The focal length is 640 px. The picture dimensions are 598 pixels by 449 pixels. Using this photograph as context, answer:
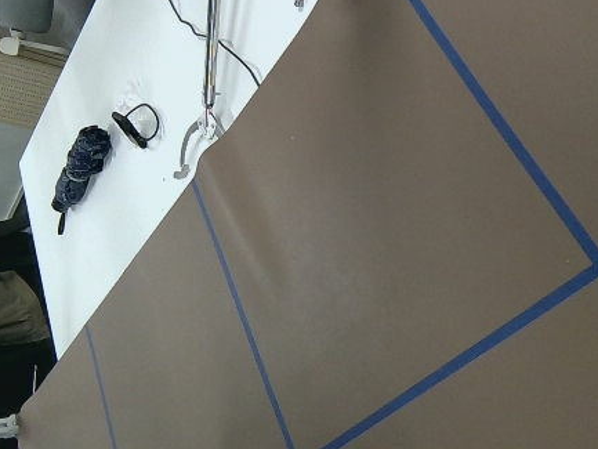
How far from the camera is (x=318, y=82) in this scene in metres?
0.688

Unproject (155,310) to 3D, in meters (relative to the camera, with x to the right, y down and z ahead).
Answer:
(-0.208, 0.124, 0.941)

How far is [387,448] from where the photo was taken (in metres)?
0.602

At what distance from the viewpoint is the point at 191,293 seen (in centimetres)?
86.8

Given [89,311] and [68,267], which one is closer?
[89,311]

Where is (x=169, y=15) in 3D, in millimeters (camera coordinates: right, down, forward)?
(-234, -376, 1152)

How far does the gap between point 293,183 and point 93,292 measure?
0.780m

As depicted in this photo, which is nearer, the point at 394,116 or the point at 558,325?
the point at 558,325

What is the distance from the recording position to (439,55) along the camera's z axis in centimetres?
56.7

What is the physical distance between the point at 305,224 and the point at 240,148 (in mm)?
156

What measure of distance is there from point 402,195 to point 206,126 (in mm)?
506

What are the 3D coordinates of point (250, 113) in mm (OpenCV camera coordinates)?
(-59, -135, 781)

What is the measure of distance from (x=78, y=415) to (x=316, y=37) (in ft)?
2.621

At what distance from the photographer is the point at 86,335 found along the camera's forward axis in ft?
3.659

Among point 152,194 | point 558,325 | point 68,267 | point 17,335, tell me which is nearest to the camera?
point 558,325

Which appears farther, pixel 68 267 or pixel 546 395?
pixel 68 267

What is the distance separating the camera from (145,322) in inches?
37.84

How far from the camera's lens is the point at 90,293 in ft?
4.456

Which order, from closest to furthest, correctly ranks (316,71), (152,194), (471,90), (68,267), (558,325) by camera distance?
(558,325) < (471,90) < (316,71) < (152,194) < (68,267)

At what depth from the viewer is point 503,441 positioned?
1.675 feet

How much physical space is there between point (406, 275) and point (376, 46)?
0.749 ft

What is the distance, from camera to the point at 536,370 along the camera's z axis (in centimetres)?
49.0

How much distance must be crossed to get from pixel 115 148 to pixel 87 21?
1.125 feet
